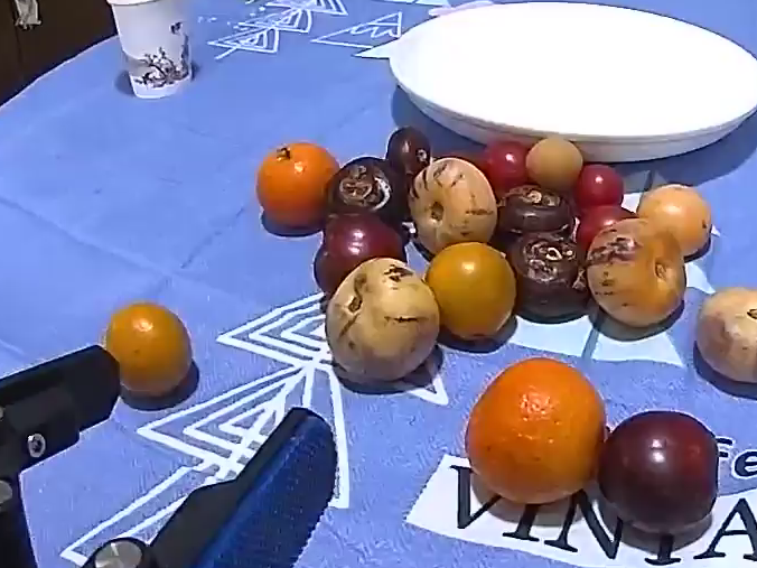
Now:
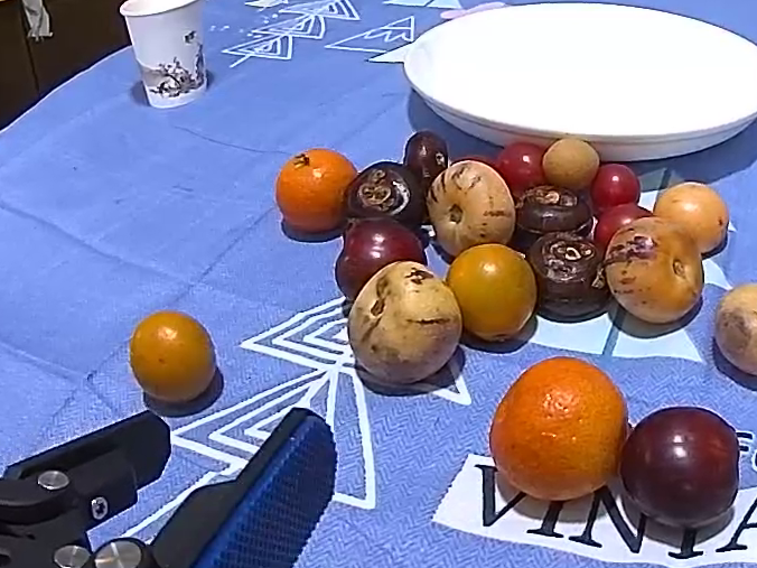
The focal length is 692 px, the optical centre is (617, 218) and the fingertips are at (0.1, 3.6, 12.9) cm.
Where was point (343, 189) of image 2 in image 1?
[324, 184]
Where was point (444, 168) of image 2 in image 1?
[426, 165]
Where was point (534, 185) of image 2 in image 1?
[517, 184]
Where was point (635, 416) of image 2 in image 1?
[614, 419]
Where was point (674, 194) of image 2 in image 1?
[658, 196]
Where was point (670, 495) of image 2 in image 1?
[648, 500]
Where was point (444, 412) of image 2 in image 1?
[420, 412]
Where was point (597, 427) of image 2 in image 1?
[575, 430]
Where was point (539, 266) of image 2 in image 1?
[519, 265]
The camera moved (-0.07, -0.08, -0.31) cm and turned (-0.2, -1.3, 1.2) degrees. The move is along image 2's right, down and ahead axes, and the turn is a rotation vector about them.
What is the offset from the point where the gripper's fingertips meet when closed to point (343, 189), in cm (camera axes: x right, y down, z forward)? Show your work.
In image 1: (324, 184)
Lens distortion: too large to triangulate
Estimated depth ~ 33.0 cm
Right of the camera ~ -13.8 cm
Down from the camera ~ -1.4 cm
From the fingertips = (right, down, depth) - fingertips = (-13.8, -1.4, 33.0) - (0.1, 3.6, 12.9) = (-13.9, -5.0, 20.1) cm
Between the fingers? no
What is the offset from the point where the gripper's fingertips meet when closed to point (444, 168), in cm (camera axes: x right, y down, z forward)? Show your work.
In image 1: (426, 165)
Lens distortion: small
Without the rotation = (426, 165) rotated by (0.2, 1.3, -1.2) degrees = (442, 167)
Parallax in x = 442 - 444 = -2 px, too small to triangulate
Estimated depth ~ 34.2 cm
Right of the camera ~ -8.8 cm
Down from the camera ~ -2.5 cm
From the fingertips = (right, down, depth) - fingertips = (-8.8, -2.5, 34.2) - (0.1, 3.6, 12.9) = (-8.9, -6.1, 21.3) cm
Between the fingers? no
